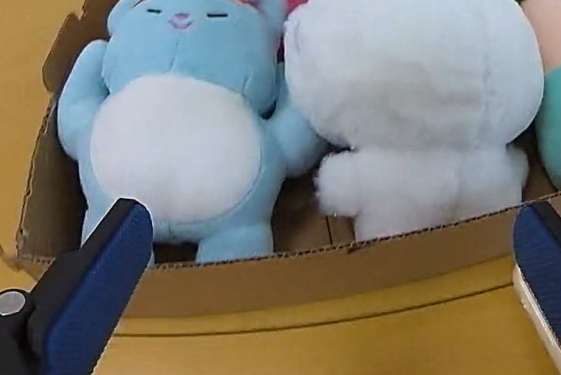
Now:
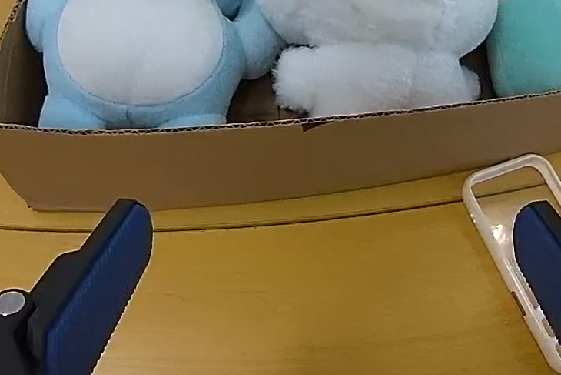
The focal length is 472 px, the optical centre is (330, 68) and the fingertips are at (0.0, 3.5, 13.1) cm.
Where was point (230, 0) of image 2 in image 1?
[266, 98]
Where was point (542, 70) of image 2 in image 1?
out of view
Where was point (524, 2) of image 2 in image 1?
out of view
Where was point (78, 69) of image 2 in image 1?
[115, 189]
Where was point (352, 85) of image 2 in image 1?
[397, 192]
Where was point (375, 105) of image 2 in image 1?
[422, 211]
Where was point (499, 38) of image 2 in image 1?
[547, 118]
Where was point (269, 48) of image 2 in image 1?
[310, 146]
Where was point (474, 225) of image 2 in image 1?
[524, 309]
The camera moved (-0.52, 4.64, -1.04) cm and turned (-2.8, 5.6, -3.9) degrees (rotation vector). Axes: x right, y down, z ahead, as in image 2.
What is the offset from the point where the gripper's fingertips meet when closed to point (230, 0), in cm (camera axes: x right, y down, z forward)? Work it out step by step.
In image 1: (266, 98)
Lens distortion: small
Without the rotation = (266, 98) rotated by (2.8, -5.6, 3.9) degrees = (217, 69)
Shift in y = 69 − 0 = 69 px
Pixels from centre = 69 − 68 = 1 px
Depth = (focal length × move down − pixels from centre × move ahead) ÷ shift = (472 × 4.64 − 1 × (-1.04)) ÷ 69 = (2190.08 − (-1.04)) ÷ 69 = 2191.12 ÷ 69 = 31.8 cm
Right of the camera ≈ -6.9 cm
Down from the camera ≈ -4.7 cm
Offset = (right, down, depth) − fingertips = (-6.9, -4.7, 31.8) − (0.0, 3.5, 13.1) = (-6.9, -8.2, 18.7) cm
If I closed now, would that point be between the fingertips? no
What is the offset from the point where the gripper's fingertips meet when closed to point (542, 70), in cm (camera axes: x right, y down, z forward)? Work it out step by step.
In image 1: out of view, so can't triangulate
Depth ≈ 29.1 cm
Right of the camera ≈ 14.1 cm
Down from the camera ≈ 0.1 cm
Offset = (right, down, depth) − fingertips = (14.1, 0.1, 29.1) − (0.0, 3.5, 13.1) = (14.1, -3.4, 16.0) cm
If I closed now, would that point be between the fingertips? no
